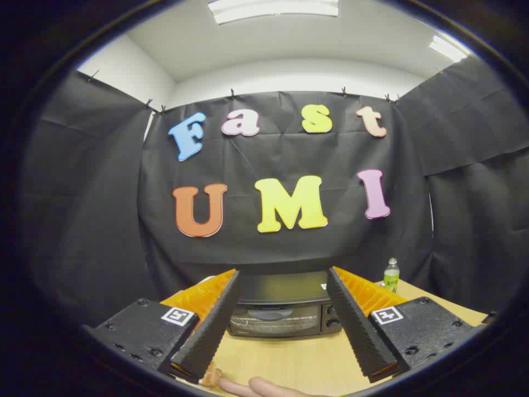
<question>From where the camera is, is the spot at pixel (229, 247) the more distant one compared to the black toaster oven seen at (280, 310)? Return a boolean.</question>
<answer>true</answer>
<question>Does the small green drink bottle seen at (391, 275) or the spot at pixel (364, 237) sit farther from the camera?</question>
<answer>the spot at pixel (364, 237)</answer>
<question>If you measured from the camera, would the spot at pixel (402, 172) or the spot at pixel (220, 108) be closer?</question>
<answer>the spot at pixel (402, 172)</answer>
<question>How much distance separates the camera from the spot at pixel (305, 140)?</question>
<answer>96.8 cm</answer>
<question>depth of the spot at pixel (323, 151)</question>
<answer>94.8 cm</answer>
